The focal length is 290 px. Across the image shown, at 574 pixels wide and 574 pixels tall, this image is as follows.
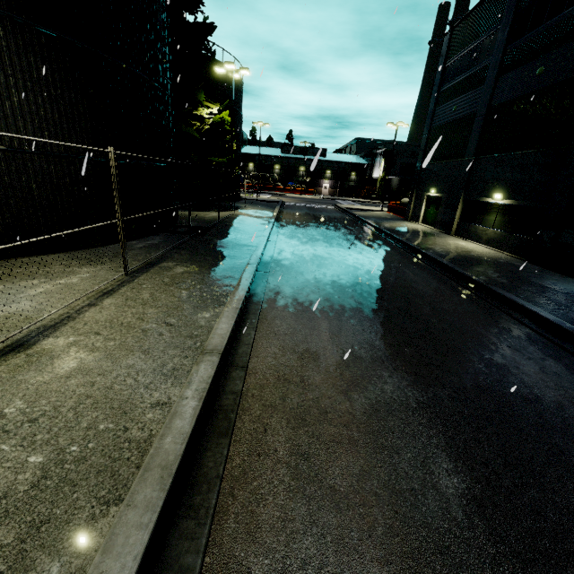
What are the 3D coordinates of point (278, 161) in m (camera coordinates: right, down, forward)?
(-1.98, -29.04, 66.62)

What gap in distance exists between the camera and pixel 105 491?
2.92m

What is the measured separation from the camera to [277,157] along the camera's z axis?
2603 inches

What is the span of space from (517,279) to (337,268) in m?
7.11

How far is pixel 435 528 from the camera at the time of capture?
2666 mm

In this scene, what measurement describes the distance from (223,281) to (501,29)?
2266cm

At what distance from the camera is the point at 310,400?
4098 millimetres

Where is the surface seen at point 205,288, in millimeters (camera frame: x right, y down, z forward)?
(-2278, 38, 8055)

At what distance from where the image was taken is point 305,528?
102 inches

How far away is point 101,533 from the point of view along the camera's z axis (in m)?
2.59

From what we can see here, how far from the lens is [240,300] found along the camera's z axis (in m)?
6.48

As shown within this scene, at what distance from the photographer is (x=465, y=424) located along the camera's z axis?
12.8 feet

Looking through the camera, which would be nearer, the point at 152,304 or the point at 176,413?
the point at 176,413

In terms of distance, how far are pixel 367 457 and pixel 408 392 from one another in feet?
4.97

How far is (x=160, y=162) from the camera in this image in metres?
13.1

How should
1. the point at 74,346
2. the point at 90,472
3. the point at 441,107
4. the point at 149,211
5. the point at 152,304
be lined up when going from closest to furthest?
the point at 90,472 < the point at 74,346 < the point at 152,304 < the point at 149,211 < the point at 441,107

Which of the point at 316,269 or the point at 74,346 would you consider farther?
the point at 316,269

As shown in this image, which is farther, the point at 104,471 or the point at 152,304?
the point at 152,304

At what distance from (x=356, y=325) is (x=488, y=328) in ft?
10.7

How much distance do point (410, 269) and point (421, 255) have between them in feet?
9.27

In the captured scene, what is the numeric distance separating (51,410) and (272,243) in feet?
35.0

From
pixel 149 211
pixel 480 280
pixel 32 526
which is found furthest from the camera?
pixel 149 211

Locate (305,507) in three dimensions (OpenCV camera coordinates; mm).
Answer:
(176, 2110, 2750)
